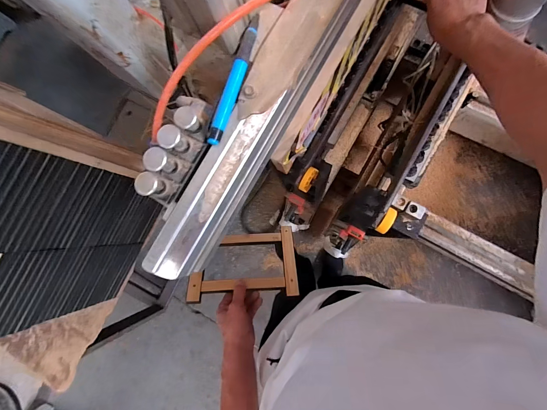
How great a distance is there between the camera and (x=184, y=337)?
1607mm

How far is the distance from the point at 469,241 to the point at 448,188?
443 millimetres

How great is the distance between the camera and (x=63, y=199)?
0.523m

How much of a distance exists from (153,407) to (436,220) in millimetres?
1918

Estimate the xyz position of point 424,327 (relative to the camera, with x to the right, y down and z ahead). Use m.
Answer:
(0.149, 0.121, 0.266)

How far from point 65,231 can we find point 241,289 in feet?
1.247

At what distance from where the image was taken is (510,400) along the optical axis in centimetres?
16.1

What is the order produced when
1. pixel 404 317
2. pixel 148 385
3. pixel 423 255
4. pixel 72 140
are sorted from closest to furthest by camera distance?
1. pixel 404 317
2. pixel 72 140
3. pixel 423 255
4. pixel 148 385

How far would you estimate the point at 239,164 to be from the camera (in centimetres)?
25.0

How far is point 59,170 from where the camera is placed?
48.6 centimetres

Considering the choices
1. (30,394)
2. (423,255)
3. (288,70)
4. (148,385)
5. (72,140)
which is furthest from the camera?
(30,394)

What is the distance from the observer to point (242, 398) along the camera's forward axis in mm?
455

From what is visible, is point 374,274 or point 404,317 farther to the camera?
point 374,274

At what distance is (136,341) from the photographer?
1651 millimetres

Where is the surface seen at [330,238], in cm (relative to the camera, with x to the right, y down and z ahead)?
(25.6, 14.9, 119.7)

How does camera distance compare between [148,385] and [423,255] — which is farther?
[148,385]

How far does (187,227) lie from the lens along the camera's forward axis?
24.4 centimetres

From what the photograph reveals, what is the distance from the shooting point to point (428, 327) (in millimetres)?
263

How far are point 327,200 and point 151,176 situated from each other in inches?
50.54

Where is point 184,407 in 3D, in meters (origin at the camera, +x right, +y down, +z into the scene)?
(-0.516, 1.181, 1.625)

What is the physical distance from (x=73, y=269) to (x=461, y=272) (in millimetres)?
1623

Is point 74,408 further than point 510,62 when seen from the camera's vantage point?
Yes

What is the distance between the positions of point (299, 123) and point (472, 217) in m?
1.445
